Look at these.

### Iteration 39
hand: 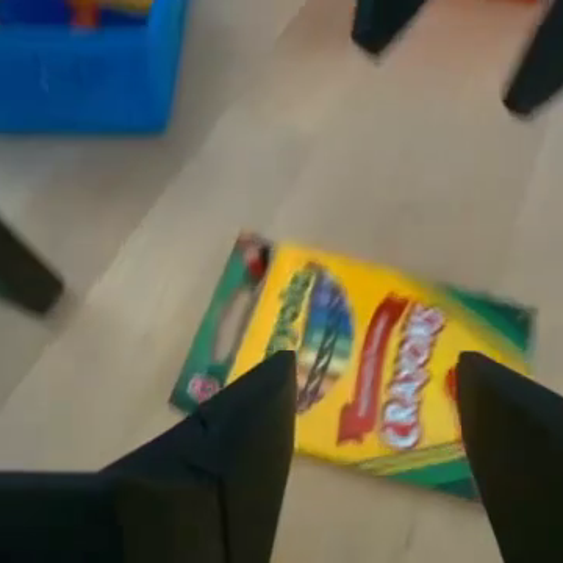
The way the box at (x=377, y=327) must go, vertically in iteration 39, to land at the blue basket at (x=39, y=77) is up.

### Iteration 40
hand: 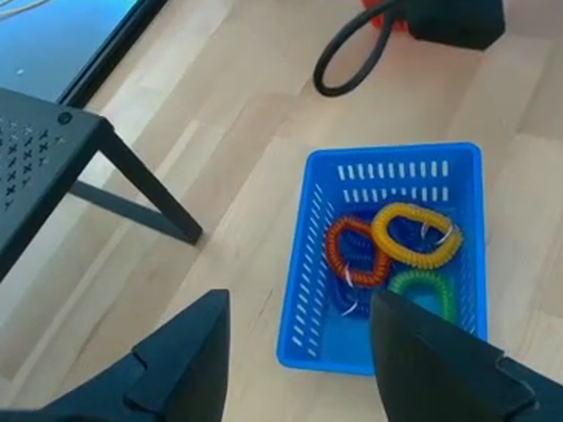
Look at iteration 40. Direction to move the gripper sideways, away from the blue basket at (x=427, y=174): left.
